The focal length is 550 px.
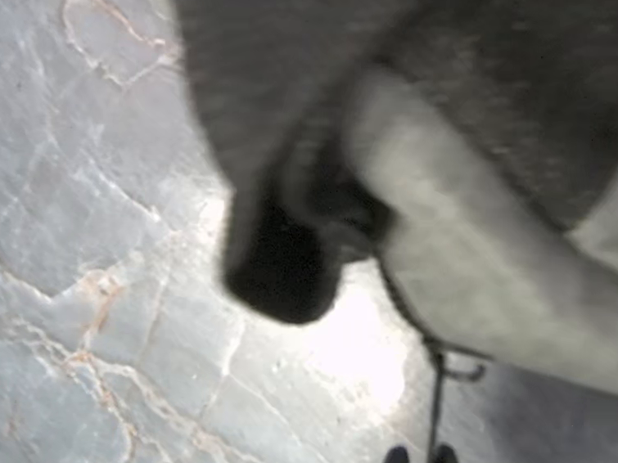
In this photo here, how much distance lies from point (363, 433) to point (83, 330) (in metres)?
0.08

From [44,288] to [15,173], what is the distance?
30mm

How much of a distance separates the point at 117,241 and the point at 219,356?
1.51 inches

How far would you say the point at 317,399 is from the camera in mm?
136

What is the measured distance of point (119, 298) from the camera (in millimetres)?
154

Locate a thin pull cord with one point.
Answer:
(441, 375)

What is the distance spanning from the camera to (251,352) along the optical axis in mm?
141

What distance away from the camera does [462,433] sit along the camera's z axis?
0.12 metres

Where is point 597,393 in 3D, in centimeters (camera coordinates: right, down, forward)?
(6.1, 3.2, 11.1)

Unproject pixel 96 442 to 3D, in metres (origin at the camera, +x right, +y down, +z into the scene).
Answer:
(-0.053, 0.050, 0.160)

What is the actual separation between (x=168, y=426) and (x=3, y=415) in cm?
5.0

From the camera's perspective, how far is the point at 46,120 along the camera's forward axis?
0.515ft

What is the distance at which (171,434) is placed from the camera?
151 mm

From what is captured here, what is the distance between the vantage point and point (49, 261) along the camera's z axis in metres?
0.16

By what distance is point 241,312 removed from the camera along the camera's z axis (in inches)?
5.55
